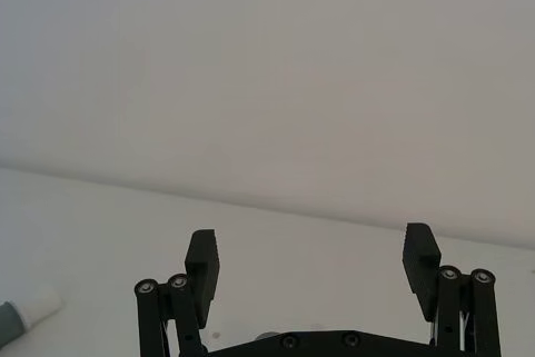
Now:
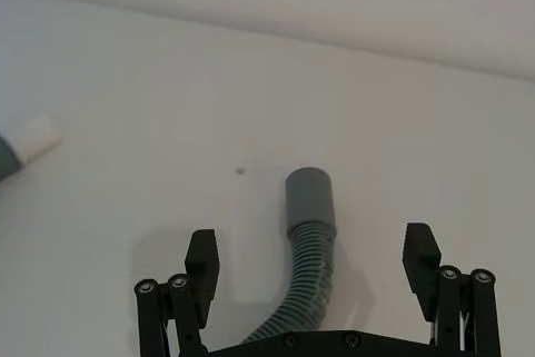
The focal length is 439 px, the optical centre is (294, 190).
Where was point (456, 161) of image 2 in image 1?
[422, 323]
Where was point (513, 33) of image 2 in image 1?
[470, 203]
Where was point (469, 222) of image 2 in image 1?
out of view
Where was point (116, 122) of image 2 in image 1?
[114, 289]
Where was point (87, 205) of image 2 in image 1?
out of view
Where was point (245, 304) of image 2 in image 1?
out of view
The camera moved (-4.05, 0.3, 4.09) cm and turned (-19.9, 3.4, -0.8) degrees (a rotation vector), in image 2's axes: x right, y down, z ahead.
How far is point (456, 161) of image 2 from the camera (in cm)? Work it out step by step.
In image 1: (422, 323)
Lens distortion: small
With the camera's turn undone = (422, 323) rotated by (19.9, -3.4, 0.8) degrees = (389, 167)
Parallax in x = 389 - 456 = -67 px
Pixels from centre = 389 - 294 = 95 px
Depth = (focal length · move right - pixels from centre · move ahead) / parallax = (439 · (-4.05) - 95 · 4.09) / (-67) = (-1777.95 - 388.55) / (-67) = -2166.5 / (-67) = 32.3 cm
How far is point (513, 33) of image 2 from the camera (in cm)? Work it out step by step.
In image 1: (470, 203)
Lens distortion: small
With the camera's turn undone = (470, 203) rotated by (19.9, -3.4, 0.8) degrees = (449, 50)
Parallax in x = 449 - 513 = -64 px
Pixels from centre = 449 - 294 = 155 px
Depth = (focal length · move right - pixels from centre · move ahead) / parallax = (439 · (-4.05) - 155 · 4.09) / (-64) = (-1777.95 - 633.95) / (-64) = -2411.9 / (-64) = 37.7 cm
